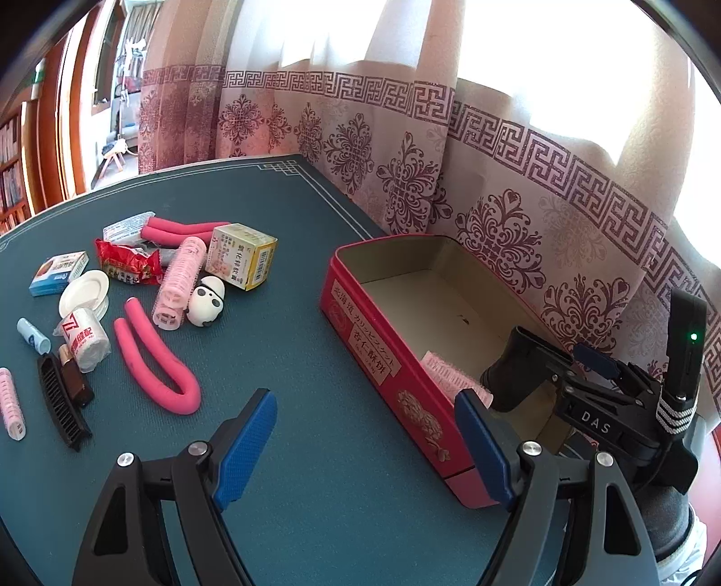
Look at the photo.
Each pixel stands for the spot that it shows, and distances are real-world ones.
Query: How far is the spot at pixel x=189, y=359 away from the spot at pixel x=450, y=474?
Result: about 22.0 cm
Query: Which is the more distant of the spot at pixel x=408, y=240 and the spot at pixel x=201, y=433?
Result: the spot at pixel x=408, y=240
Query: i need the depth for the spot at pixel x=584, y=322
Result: about 21.1 cm
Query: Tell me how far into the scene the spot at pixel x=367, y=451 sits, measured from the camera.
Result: about 18.7 cm
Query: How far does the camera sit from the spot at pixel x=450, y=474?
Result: about 17.1 cm
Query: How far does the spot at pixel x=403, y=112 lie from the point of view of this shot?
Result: about 29.3 cm
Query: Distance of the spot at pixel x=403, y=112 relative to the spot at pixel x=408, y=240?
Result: about 18.9 cm
